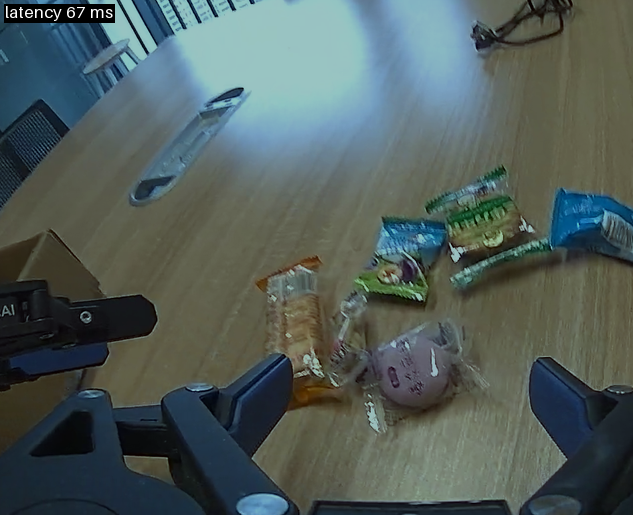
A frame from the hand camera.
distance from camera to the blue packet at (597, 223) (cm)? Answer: 25.2 cm.
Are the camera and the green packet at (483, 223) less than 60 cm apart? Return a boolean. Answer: True
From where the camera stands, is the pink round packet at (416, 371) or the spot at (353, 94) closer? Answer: The pink round packet at (416, 371).
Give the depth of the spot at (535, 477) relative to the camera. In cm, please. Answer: 20.3 cm.
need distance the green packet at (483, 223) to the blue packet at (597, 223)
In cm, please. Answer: 7.2 cm.
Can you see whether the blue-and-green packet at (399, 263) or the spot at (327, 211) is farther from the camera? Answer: The spot at (327, 211).
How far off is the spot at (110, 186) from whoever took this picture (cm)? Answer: 67.5 cm.
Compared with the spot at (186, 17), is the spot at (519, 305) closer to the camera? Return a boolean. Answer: True
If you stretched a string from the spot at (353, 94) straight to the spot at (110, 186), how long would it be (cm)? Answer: 37.2 cm.
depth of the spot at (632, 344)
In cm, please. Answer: 22.2 cm.
